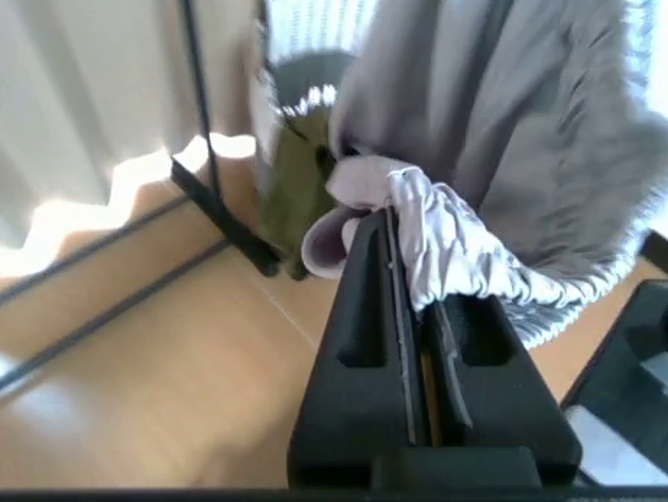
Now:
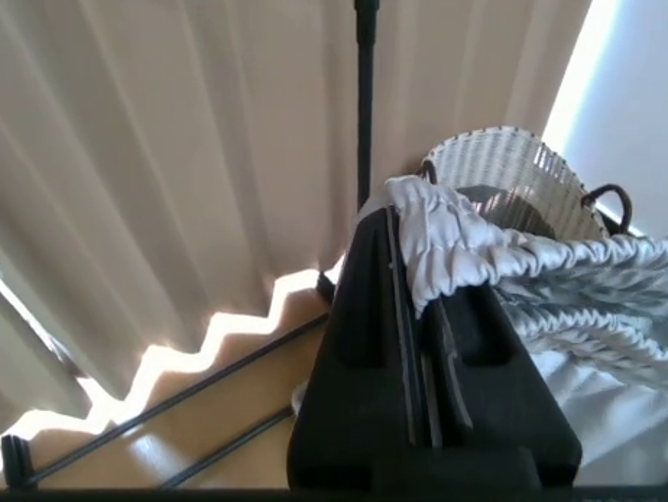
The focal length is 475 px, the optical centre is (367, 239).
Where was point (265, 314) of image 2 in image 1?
[105, 202]
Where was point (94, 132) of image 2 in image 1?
out of view
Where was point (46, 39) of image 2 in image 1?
out of view
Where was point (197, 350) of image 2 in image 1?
[20, 245]
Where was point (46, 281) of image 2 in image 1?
out of view
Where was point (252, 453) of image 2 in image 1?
[99, 346]
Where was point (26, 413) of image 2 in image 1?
out of view
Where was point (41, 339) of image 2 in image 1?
out of view
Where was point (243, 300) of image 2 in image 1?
[76, 187]
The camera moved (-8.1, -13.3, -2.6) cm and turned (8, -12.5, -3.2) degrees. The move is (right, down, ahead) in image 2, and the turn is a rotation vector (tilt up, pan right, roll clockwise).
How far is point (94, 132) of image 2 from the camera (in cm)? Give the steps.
Match in image 1: out of view, so can't triangulate
Estimated depth ~ 68.1 cm
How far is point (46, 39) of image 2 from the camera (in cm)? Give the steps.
Match in image 1: out of view, so can't triangulate
Estimated depth ~ 58.0 cm
